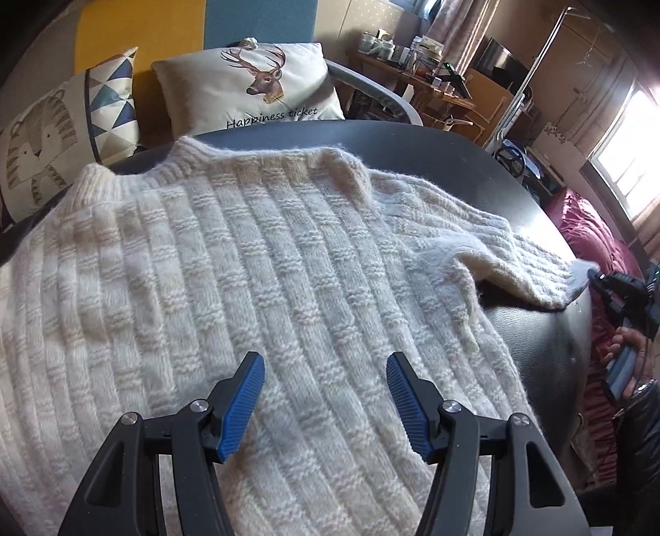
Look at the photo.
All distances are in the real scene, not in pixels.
Question: What is the distance between the point at (x=179, y=369) and the point at (x=186, y=179), measured point to point? Tell me briefly.
Answer: Somewhere around 0.145 meters.

Question: Which is more close to camera, the point at (x=519, y=346) or the point at (x=179, y=369)? Answer in a sentence.
Answer: The point at (x=179, y=369) sits closer.

Question: Depth reading at the point at (x=405, y=244)? Answer in a sentence.
Answer: The depth is 0.197 meters.

Question: Checking: how far is the point at (x=476, y=340) from my camera right now? Tell me briefly.
Answer: Close to 0.161 meters.

Question: Work out how much farther the point at (x=287, y=226) lies from the camera than the point at (x=230, y=257) does. Tell me briefly.
Answer: Looks like 0.024 meters.

Question: how far apart the point at (x=230, y=257) and the point at (x=287, y=226)
Tell me briefly.
Answer: About 0.048 meters, straight-line.

Question: Let me know the depth of the point at (x=186, y=179). Tell me briefly.
Answer: 0.167 meters or so.

